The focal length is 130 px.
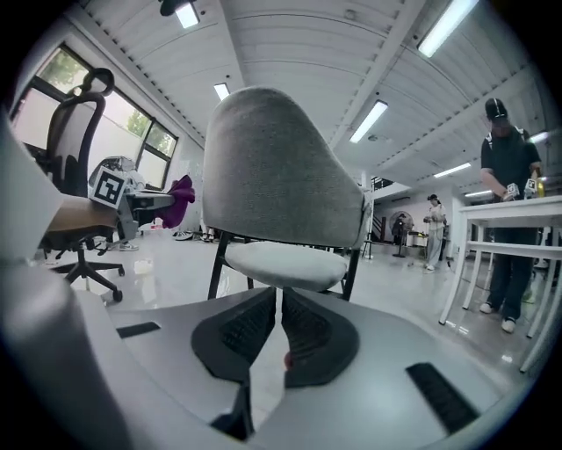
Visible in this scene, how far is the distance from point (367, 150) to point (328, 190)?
4163mm

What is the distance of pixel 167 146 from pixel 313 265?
4.32 m

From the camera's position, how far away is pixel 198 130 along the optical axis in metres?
2.91

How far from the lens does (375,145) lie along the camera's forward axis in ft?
8.98

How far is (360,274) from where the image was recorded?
1.72 meters

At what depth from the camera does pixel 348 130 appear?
8.198ft

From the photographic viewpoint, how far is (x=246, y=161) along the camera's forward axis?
0.19 m

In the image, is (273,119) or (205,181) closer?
(273,119)

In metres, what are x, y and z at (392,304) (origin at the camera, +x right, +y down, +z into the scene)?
(1.010, 0.740, 0.895)

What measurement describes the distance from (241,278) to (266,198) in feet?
4.31

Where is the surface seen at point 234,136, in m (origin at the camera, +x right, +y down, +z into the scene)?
(-0.078, -0.146, 0.193)

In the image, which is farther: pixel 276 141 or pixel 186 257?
pixel 186 257

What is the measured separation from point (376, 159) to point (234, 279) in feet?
15.39

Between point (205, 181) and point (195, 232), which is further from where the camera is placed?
point (195, 232)

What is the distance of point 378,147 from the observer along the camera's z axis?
2766 millimetres

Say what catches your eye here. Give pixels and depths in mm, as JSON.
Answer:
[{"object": "cloth", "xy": [180, 201], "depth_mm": 290}, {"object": "chair", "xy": [282, 175], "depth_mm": 187}]

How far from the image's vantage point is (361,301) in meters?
1.01

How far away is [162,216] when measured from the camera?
0.870 ft
